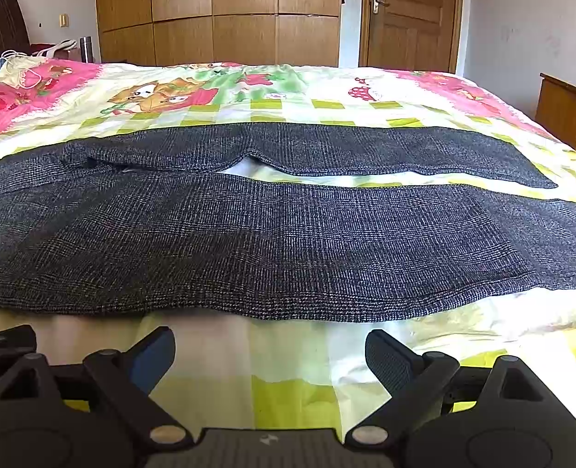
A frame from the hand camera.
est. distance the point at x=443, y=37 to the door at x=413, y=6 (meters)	0.391
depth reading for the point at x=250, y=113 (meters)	0.544
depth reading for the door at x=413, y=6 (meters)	2.336
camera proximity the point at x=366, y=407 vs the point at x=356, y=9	point at x=366, y=407
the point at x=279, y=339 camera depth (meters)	0.186
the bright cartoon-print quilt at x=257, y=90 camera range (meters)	0.668
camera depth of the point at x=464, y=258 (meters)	0.245
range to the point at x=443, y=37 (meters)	2.481
